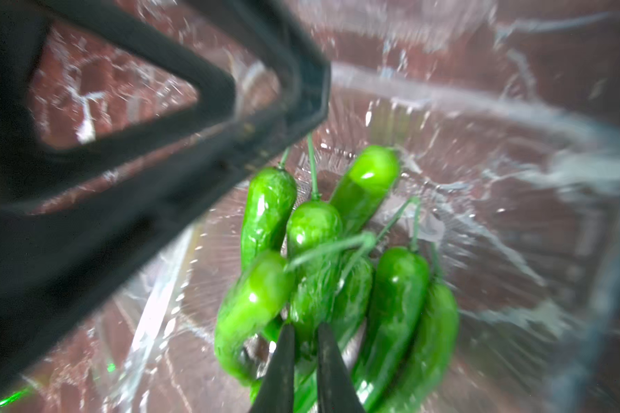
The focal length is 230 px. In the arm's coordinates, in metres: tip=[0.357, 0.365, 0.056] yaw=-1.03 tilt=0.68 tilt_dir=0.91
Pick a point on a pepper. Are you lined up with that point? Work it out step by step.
Pepper: at (364, 172)
Where the gripper would land if lowered straight down: (306, 335)
Offset right in the image ≈ 0.025 m
Offset up in the image ≈ 0.067 m
Image right, in the arm's axes = (cos(yaw), sin(yaw)) = (cos(-1.03), sin(-1.03)) = (0.515, -0.857)
Image up, in the arm's axes = (-sin(yaw), cos(yaw)) = (0.857, 0.515)
Move = offset right · image right + offset up · image up = 0.025 · (0.515, -0.857) + 0.067 · (0.857, 0.515) = (0.070, 0.013) m
Target = tip + move = (0.357, 0.365) + (0.070, 0.013) = (0.427, 0.378) m
Distance to move = √(0.070² + 0.013²) = 0.071 m
Lined up (within 0.02 m)? 0.071 ≥ 0.02, so no
